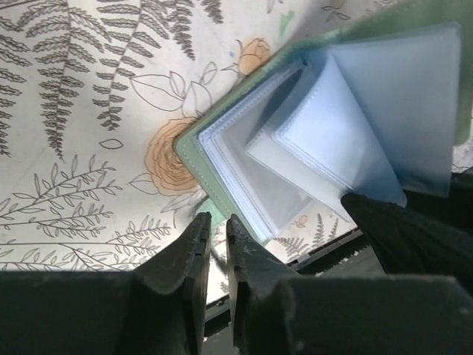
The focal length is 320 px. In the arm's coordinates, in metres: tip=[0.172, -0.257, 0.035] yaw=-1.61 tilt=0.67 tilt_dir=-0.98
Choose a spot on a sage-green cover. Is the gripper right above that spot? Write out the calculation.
Sage-green cover: pixel (424, 10)
Spot straight below the gripper: (191, 194)
Offset right in the picture: about 0.097 m
Offset up in the picture: about 0.086 m
Picture right, in the arm's axes = (cos(yaw), sin(yaw)) = (cos(-1.61), sin(-1.61)) = (-0.039, -0.999)
Picture up, in the arm's axes = (-sin(yaw), cos(yaw)) = (0.999, -0.039)
Move = offset right * picture right + offset up * picture up = 0.097 * (-0.039, -0.999) + 0.086 * (0.999, -0.039) = (0.082, -0.100) m
Target = tip + move = (0.172, -0.257) + (0.082, -0.100) = (0.254, -0.357) m
Length of the move = sqrt(0.082^2 + (-0.100)^2) = 0.129 m
Lined up (within 0.02 m)? 0.129 >= 0.02, so no
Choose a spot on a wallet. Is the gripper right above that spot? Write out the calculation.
Wallet: pixel (342, 122)
Spot straight below the gripper: (191, 194)
Offset right in the picture: about 0.073 m
Offset up in the picture: about 0.035 m
Picture right, in the arm's axes = (cos(yaw), sin(yaw)) = (cos(-1.61), sin(-1.61)) = (-0.039, -0.999)
Picture up, in the arm's axes = (-sin(yaw), cos(yaw)) = (0.999, -0.039)
Move = offset right * picture right + offset up * picture up = 0.073 * (-0.039, -0.999) + 0.035 * (0.999, -0.039) = (0.032, -0.074) m
Target = tip + move = (0.172, -0.257) + (0.032, -0.074) = (0.204, -0.331) m
Length of the move = sqrt(0.032^2 + (-0.074)^2) = 0.081 m
Lined up (within 0.02 m)? 0.081 >= 0.02, so no
